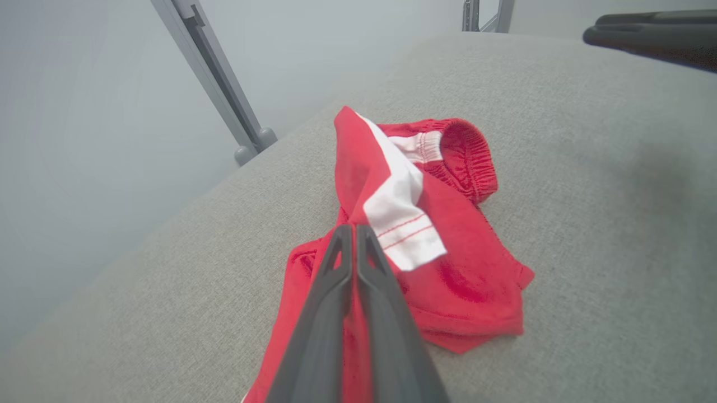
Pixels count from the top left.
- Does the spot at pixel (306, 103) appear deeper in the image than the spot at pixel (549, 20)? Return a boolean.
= False
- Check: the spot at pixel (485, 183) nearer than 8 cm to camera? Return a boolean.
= False
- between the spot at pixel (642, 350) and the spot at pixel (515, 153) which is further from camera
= spot at pixel (515, 153)
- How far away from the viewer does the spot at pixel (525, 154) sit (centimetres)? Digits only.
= 26
